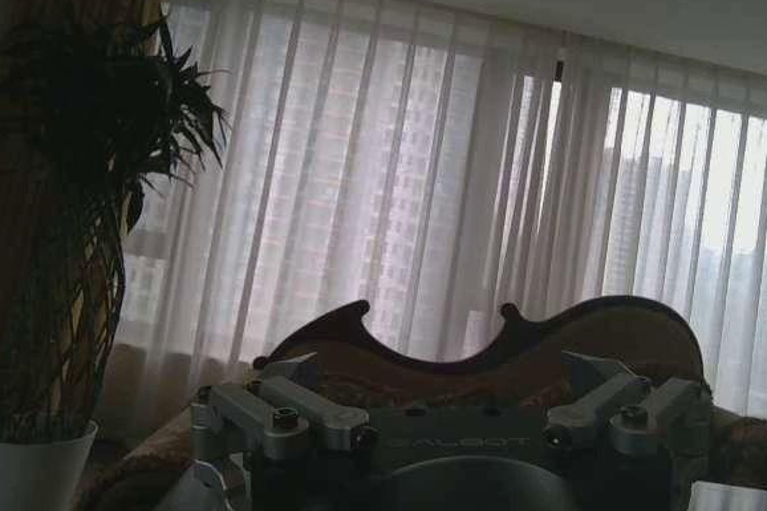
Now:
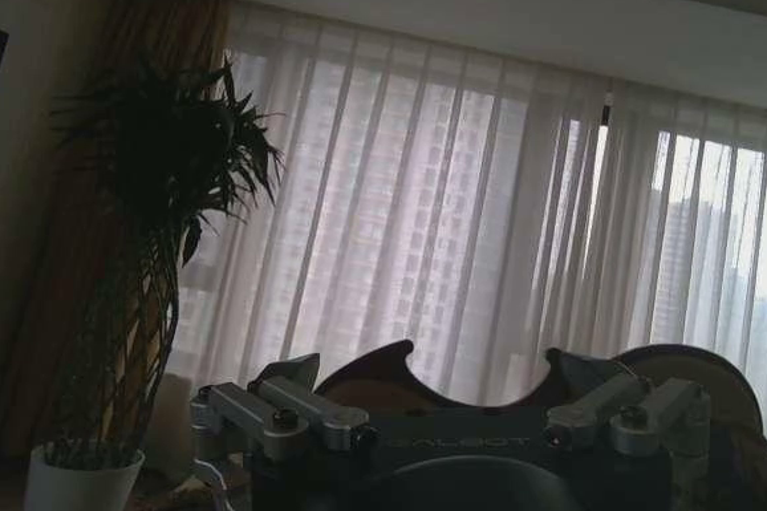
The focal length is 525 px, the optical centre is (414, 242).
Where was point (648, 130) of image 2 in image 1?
[600, 86]
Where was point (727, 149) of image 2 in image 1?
[677, 104]
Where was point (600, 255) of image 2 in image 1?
[554, 212]
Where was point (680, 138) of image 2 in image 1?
[631, 94]
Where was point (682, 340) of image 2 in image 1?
[632, 291]
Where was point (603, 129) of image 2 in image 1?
[556, 85]
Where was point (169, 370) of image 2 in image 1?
[120, 340]
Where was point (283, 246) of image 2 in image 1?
[236, 210]
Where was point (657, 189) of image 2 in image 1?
[609, 145]
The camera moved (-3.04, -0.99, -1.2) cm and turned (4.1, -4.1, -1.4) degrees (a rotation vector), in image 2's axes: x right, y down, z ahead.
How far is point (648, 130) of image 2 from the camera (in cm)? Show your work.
In image 1: (600, 86)
Lens distortion: small
With the camera's turn undone = (600, 86) rotated by (-4.1, 4.1, 1.4) degrees = (643, 127)
Parallax in x = 643 - 648 = -5 px, too small to triangulate
Depth ≈ 268.9 cm
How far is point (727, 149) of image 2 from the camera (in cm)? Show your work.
In image 1: (677, 104)
Lens distortion: small
With the camera's turn undone = (677, 104) rotated by (-4.1, 4.1, 1.4) degrees = (724, 146)
Parallax in x = 724 - 727 = -3 px, too small to triangulate
Depth ≈ 268.9 cm
